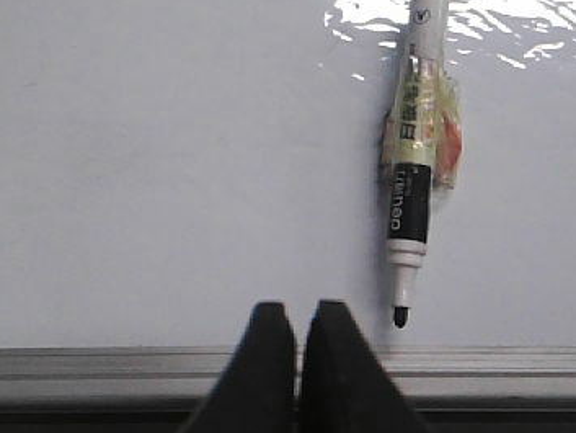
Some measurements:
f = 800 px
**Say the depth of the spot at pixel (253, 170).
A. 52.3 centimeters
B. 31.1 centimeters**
B. 31.1 centimeters

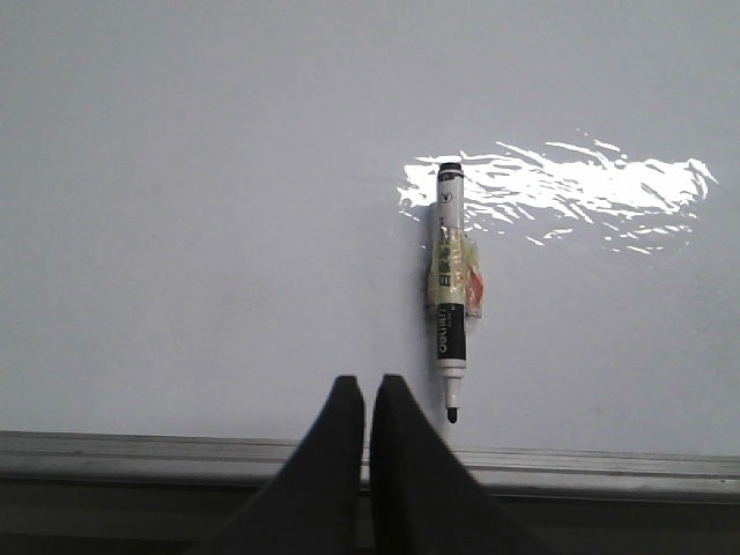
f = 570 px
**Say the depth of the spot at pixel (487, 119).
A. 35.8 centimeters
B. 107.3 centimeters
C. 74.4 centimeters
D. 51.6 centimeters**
A. 35.8 centimeters

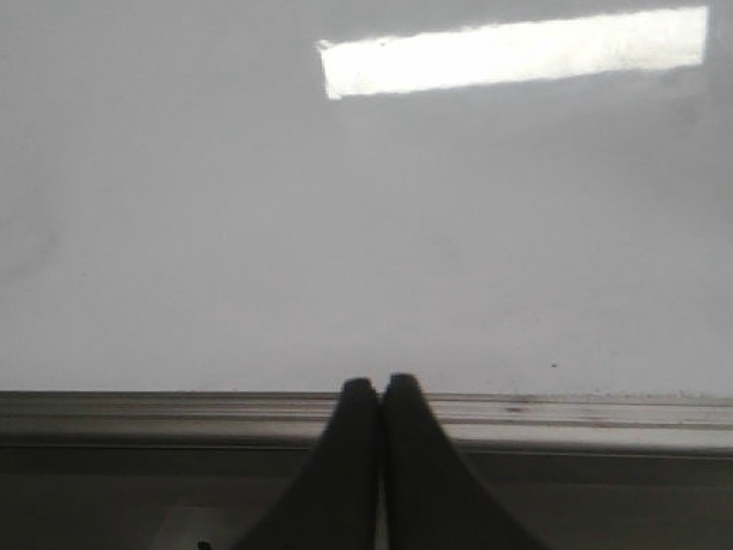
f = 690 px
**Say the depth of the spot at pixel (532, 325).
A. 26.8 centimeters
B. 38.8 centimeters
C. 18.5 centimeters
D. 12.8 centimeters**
A. 26.8 centimeters

